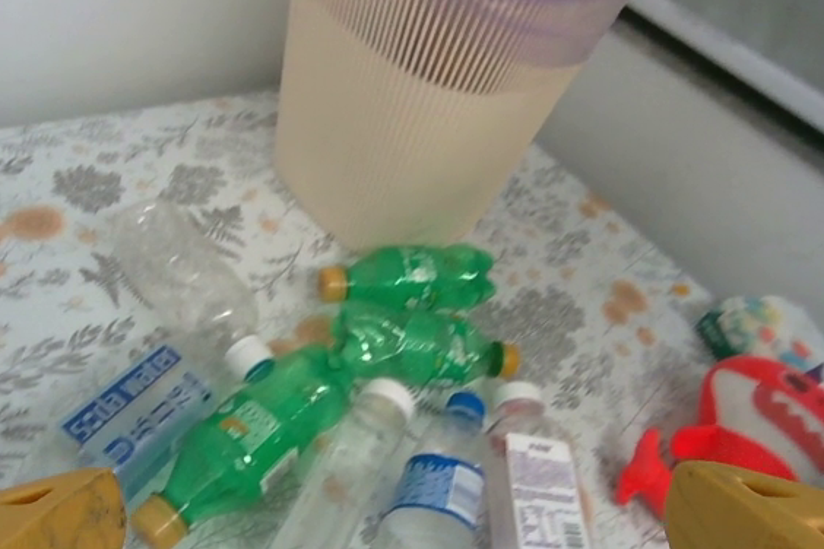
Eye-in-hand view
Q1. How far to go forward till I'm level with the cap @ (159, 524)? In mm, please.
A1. 155 millimetres

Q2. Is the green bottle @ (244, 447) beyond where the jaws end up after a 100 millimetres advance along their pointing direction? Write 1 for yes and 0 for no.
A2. 1

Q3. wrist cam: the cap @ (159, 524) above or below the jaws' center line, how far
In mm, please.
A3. down: 184 millimetres

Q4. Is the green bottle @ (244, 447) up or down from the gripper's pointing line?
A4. down

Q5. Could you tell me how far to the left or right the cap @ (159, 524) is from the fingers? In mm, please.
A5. left: 126 millimetres

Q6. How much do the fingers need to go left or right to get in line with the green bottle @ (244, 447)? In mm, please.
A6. left: 85 millimetres

